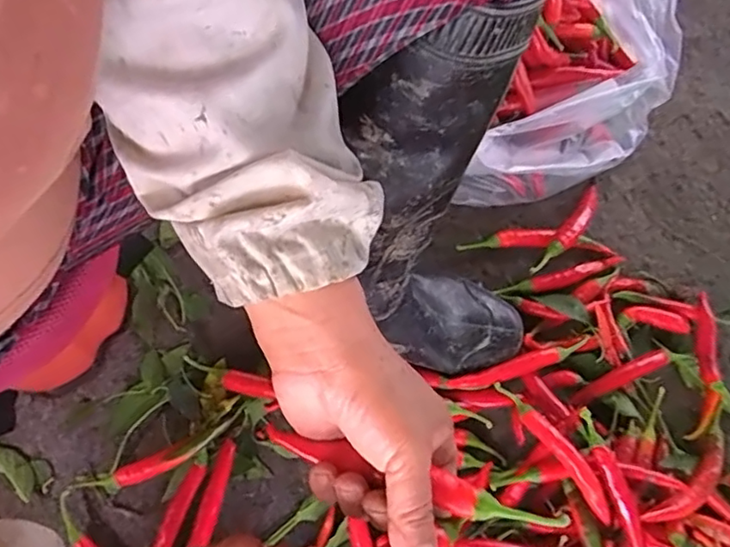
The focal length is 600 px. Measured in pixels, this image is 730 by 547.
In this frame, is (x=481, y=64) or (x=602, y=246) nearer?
(x=481, y=64)

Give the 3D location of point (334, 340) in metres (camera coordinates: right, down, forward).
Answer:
(-0.015, 0.033, 0.294)

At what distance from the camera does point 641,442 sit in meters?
0.574

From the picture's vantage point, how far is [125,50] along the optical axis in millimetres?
257

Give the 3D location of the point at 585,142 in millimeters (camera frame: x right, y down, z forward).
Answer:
(246, -146, 680)

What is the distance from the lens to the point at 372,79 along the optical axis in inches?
14.39

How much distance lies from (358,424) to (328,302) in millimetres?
61

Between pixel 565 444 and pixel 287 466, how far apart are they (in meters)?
0.254

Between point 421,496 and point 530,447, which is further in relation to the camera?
point 530,447

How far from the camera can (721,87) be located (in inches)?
29.60

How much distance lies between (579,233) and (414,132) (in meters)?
0.327

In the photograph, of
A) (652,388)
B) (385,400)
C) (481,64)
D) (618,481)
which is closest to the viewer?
(385,400)

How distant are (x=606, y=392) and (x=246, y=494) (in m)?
0.364

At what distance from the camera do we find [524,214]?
0.688 meters

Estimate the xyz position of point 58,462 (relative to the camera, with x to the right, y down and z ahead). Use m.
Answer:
(-0.285, 0.176, 0.552)

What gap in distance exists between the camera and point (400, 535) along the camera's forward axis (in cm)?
28.8

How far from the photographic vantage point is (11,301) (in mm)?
279

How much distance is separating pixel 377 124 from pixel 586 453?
0.359 metres

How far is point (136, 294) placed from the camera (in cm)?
60.0

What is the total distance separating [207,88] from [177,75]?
0.055 ft

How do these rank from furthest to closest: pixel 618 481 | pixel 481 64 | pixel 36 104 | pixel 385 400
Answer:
pixel 618 481, pixel 481 64, pixel 385 400, pixel 36 104

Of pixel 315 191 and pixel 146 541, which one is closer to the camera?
pixel 315 191

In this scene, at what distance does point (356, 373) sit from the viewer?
0.292 meters
